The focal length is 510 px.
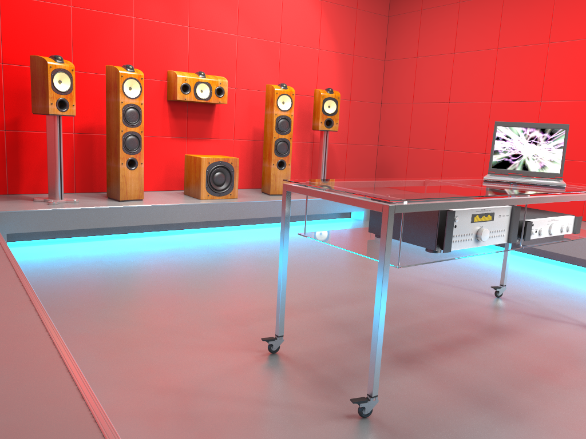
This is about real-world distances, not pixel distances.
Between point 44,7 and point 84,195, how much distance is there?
1.49 metres

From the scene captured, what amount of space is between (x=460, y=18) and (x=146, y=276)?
4154 millimetres

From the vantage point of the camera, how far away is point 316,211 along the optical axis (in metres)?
4.83

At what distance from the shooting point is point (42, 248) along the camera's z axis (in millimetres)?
3401

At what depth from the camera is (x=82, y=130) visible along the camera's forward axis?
4242 mm

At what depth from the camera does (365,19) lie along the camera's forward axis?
5774mm

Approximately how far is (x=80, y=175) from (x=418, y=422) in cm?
363

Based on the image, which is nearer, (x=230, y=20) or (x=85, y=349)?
(x=85, y=349)

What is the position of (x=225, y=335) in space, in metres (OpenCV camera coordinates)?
(-0.29, 0.49, 2.15)

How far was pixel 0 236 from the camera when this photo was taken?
103 inches

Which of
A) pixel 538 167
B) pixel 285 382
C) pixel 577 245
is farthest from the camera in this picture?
pixel 577 245

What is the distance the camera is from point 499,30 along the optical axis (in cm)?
482

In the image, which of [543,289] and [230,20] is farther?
[230,20]

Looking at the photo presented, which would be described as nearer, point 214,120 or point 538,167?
point 538,167

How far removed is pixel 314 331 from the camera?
2255 millimetres

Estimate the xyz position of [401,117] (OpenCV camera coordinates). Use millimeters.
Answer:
(1257, -1184, 5885)

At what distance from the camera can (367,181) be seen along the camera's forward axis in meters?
2.01

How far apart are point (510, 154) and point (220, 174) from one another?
8.22 feet

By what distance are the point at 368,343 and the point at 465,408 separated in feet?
1.81

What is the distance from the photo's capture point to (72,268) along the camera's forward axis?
9.83 ft

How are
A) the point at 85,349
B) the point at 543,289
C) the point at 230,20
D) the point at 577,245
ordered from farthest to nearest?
the point at 230,20
the point at 577,245
the point at 543,289
the point at 85,349

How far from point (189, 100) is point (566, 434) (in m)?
3.83

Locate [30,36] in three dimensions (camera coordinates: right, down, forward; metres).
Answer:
(-2.02, -1.41, 3.91)
